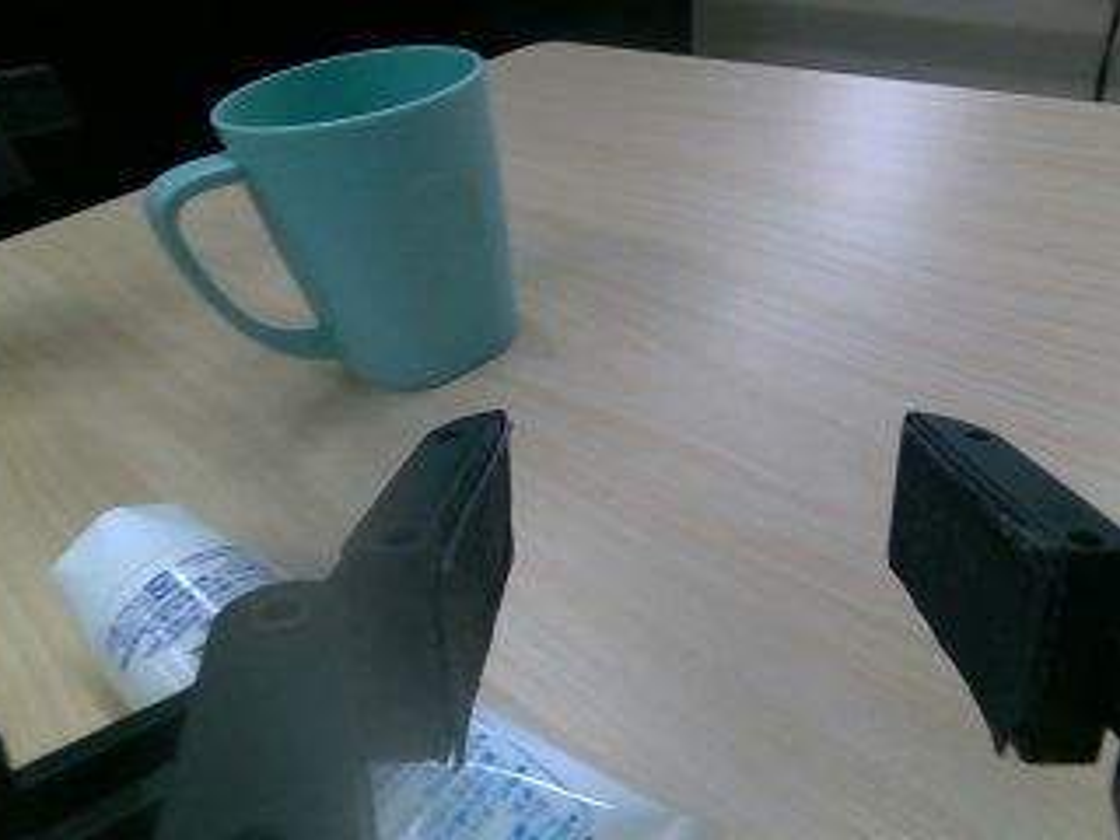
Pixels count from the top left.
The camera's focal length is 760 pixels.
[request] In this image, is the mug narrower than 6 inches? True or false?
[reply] true
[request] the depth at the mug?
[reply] about 8.6 inches
